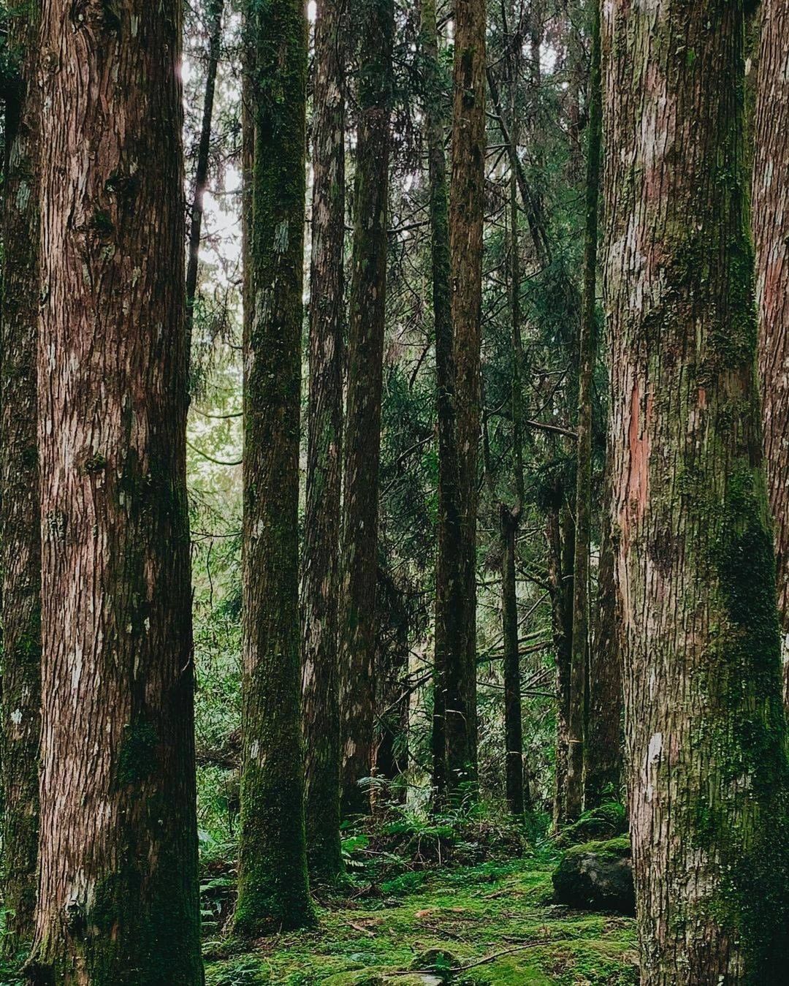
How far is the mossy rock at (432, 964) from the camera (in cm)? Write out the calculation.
Endpoints: (418, 953), (456, 975)
Actual size ≈ 22.8 cm
Apparent size = √((456 − 418)² + (975 − 953)²) = 44 px
Focal length ≈ 950 px
Distance from the camera = focal length × actual size ÷ apparent size = 950 × 22.8 ÷ 44 = 492.3 cm
